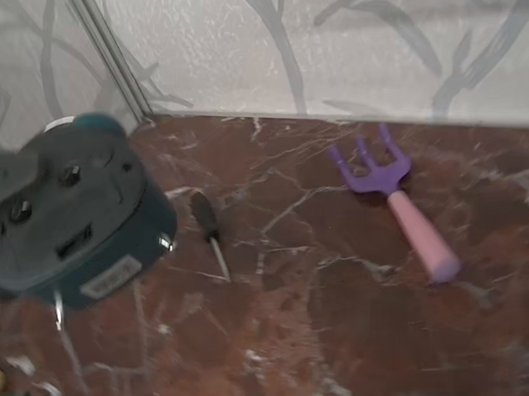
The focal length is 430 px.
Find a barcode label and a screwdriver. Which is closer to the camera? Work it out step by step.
Barcode label: at (125, 270), depth ≈ 22.0 cm
Screwdriver: at (201, 206), depth ≈ 56.5 cm
Depths: 22.0 < 56.5
Answer: barcode label
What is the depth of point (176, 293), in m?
0.499
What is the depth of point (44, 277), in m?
0.195
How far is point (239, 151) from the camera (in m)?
0.664
